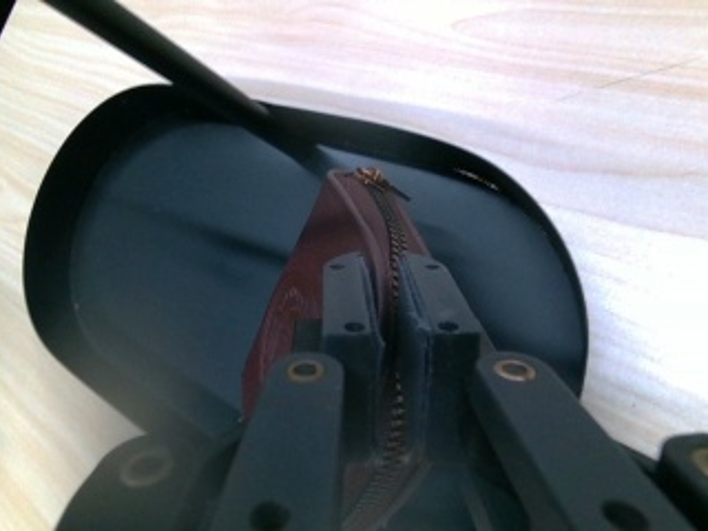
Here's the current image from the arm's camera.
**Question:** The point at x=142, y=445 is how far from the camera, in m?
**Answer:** 0.060 m.

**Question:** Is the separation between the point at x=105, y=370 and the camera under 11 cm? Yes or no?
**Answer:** No.

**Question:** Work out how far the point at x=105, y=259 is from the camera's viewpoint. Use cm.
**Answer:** 27.8 cm.

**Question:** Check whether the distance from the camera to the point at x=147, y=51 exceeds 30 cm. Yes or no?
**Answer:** No.

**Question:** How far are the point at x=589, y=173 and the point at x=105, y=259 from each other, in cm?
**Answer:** 25.5 cm.

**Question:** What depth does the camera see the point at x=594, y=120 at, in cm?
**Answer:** 17.9 cm.

